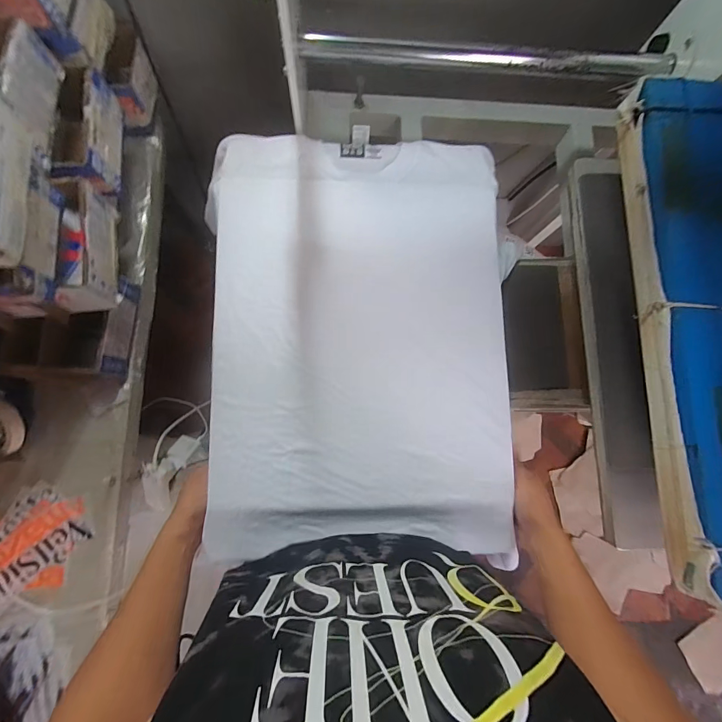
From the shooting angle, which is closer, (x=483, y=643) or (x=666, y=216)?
(x=483, y=643)

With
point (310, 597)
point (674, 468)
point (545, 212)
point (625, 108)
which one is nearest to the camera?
point (310, 597)

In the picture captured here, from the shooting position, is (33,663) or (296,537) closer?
(296,537)

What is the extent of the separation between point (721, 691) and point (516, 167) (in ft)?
6.934

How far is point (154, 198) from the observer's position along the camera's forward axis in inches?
25.50

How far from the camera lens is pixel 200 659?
0.713 ft

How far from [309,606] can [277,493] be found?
0.649ft

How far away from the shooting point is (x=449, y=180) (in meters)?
0.538

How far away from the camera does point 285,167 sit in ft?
1.748

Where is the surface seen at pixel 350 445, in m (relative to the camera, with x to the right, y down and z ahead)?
(-0.014, 0.112, 0.466)

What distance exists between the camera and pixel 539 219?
116.7 centimetres

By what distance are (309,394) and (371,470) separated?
128 millimetres

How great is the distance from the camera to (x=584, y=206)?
588 mm

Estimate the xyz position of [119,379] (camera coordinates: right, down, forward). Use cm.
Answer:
(-39.8, 3.0, 57.9)

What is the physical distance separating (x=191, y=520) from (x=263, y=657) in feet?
0.940

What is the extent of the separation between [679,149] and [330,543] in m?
0.630

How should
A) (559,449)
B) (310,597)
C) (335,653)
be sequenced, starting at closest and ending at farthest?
(335,653) < (310,597) < (559,449)

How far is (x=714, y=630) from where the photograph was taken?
4.699 ft

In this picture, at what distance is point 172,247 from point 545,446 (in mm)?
1450

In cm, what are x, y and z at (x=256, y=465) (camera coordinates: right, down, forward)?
(-13.4, 13.4, 45.1)

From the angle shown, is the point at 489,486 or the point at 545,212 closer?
the point at 489,486

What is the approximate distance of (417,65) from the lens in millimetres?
559

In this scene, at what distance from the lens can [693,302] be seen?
403mm
